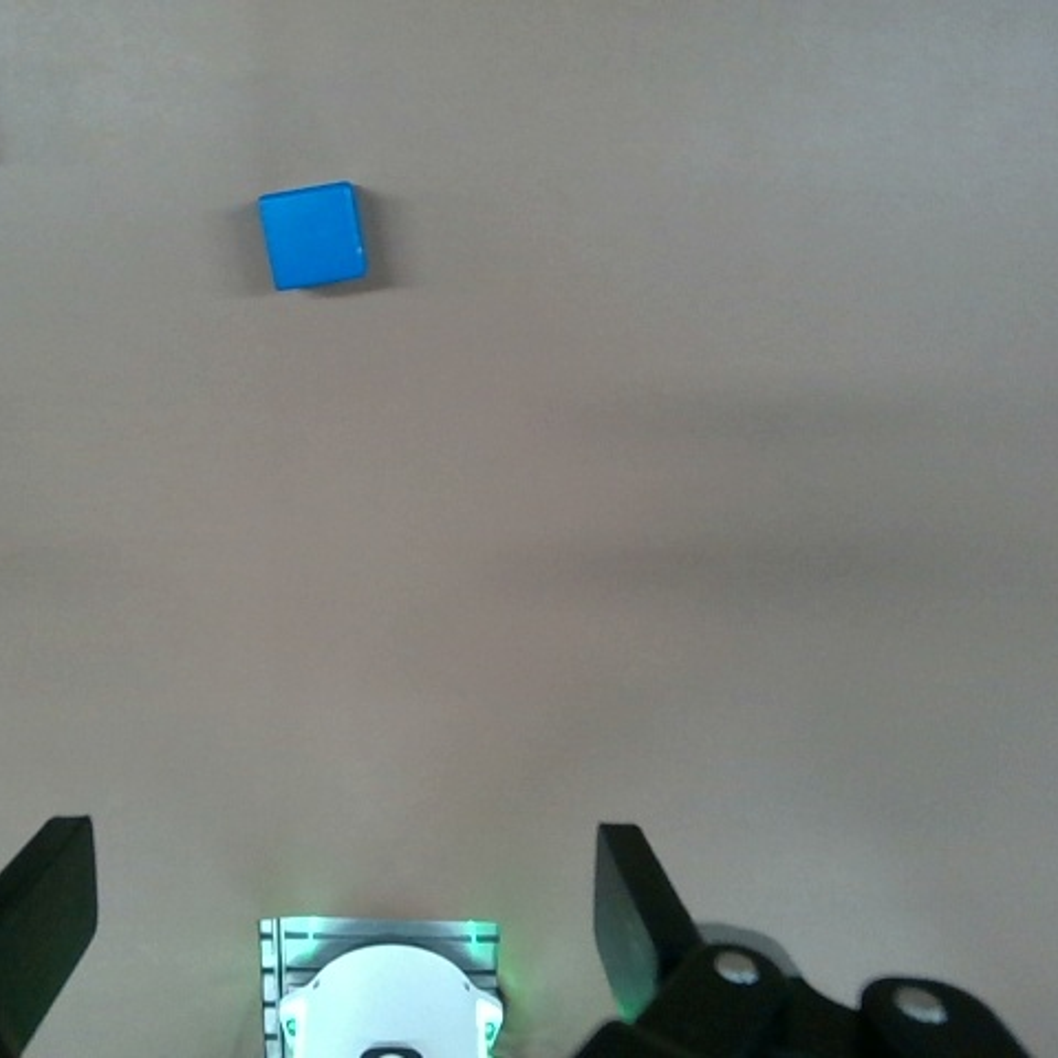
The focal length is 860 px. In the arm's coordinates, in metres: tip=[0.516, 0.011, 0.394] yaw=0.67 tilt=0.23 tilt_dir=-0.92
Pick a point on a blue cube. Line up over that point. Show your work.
Blue cube: pixel (311, 234)
Spot straight below the gripper: (389, 414)
Gap right in the image ~ -0.038 m
Gap up in the image ~ 0.108 m
Image right, in the arm's axes = (cos(yaw), sin(yaw)) = (cos(0.67), sin(0.67)) = (0.784, 0.621)
Image up, in the arm's axes = (-sin(yaw), cos(yaw)) = (-0.621, 0.784)
Move = gap right * image right + gap up * image up = -0.038 * (0.784, 0.621) + 0.108 * (-0.621, 0.784) = (-0.097, 0.061) m
Target = tip + move = (0.516, 0.011) + (-0.097, 0.061) = (0.419, 0.072) m
Distance to move = sqrt((-0.097)**2 + 0.061**2) = 0.115 m
Already lined up (within 0.02 m)? 0.115 >= 0.02, so no
